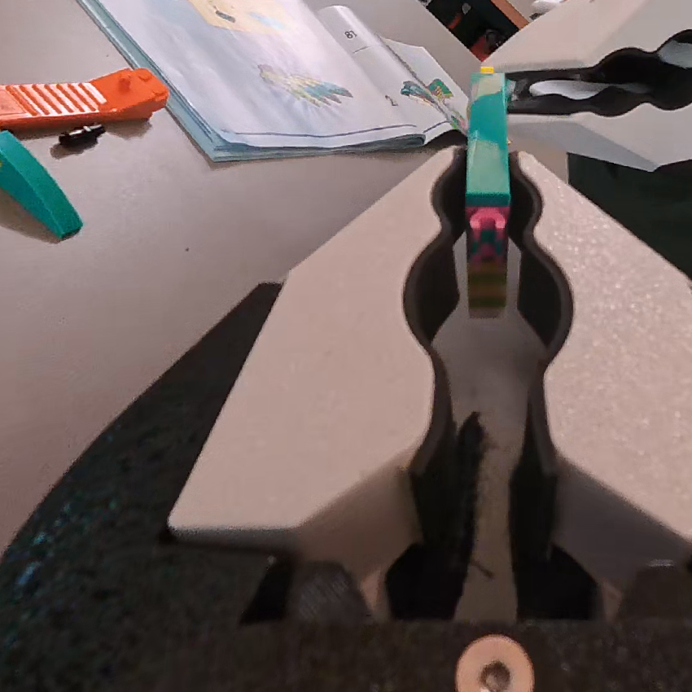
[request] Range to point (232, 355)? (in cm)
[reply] The camera is 8.9 centimeters from point (232, 355).
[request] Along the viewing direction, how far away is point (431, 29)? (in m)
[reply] I'd say 0.671 meters.
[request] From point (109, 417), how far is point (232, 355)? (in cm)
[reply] 10.2 centimeters
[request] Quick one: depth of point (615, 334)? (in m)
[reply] Roughly 0.082 meters from the viewpoint.
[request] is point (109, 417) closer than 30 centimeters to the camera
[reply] Yes.
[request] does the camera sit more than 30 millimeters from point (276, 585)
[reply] Yes.
